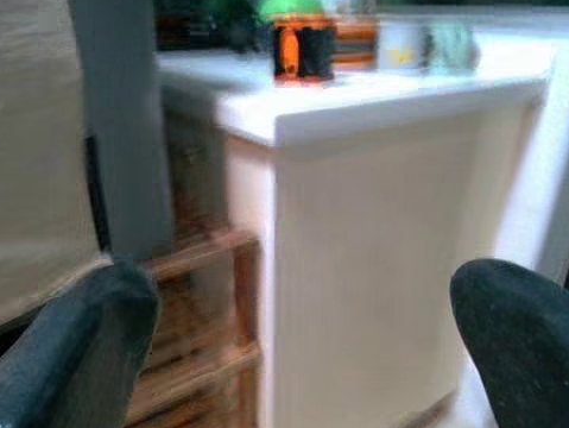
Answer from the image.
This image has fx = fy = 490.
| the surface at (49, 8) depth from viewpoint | 0.393 metres |
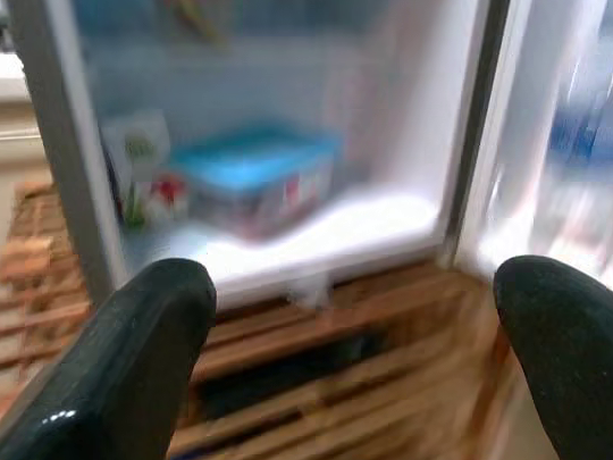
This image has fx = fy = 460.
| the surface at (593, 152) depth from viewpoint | 0.327 metres |
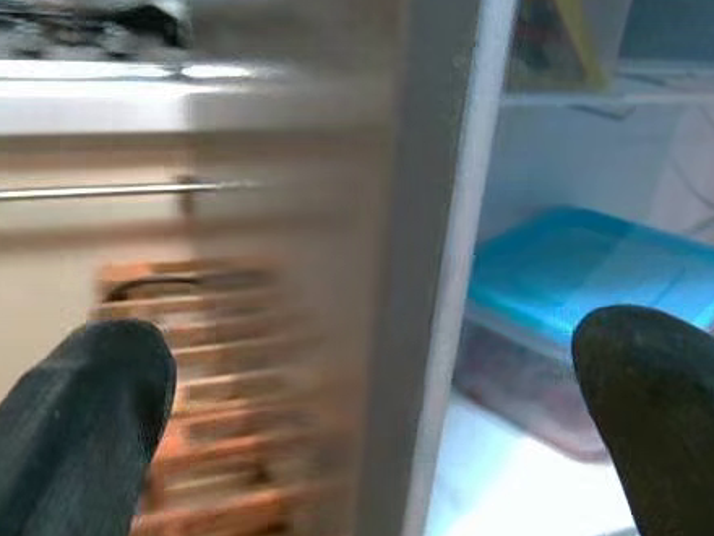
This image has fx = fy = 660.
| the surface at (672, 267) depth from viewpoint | 0.432 metres |
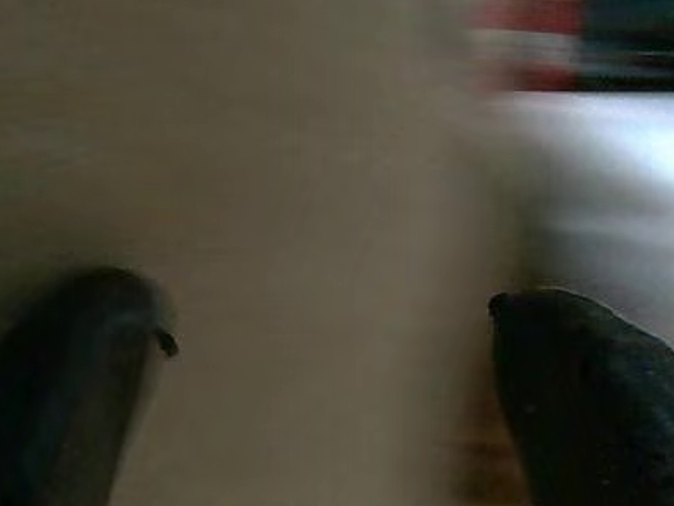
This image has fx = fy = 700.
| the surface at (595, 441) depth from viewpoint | 0.073 metres |
